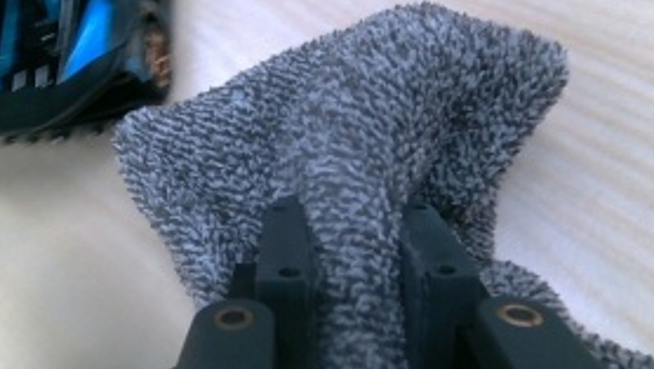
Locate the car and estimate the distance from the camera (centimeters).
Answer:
[38,29], 14.2 centimeters

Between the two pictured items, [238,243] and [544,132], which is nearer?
[238,243]

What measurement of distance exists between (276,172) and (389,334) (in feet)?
0.127

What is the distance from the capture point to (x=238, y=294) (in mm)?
79

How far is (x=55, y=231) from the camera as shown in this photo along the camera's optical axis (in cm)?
15.0

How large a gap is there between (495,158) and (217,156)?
56 mm

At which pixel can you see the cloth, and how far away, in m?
(368, 102), 0.094 m

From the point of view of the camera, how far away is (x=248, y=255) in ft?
0.316

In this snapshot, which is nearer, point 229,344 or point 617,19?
point 229,344

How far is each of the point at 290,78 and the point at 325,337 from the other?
5.5 centimetres

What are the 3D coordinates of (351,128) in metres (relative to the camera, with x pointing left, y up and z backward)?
(-0.004, 0.010, -0.093)

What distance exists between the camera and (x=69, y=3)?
5.64 inches

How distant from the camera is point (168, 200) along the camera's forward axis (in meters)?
0.104

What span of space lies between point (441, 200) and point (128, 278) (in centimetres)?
9.1

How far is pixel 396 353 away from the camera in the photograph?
0.077 meters

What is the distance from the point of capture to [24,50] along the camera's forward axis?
0.140m

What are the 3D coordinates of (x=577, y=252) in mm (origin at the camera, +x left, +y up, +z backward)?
(-64, -18, -134)

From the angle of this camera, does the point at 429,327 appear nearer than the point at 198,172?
Yes

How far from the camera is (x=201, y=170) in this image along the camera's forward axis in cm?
10.4
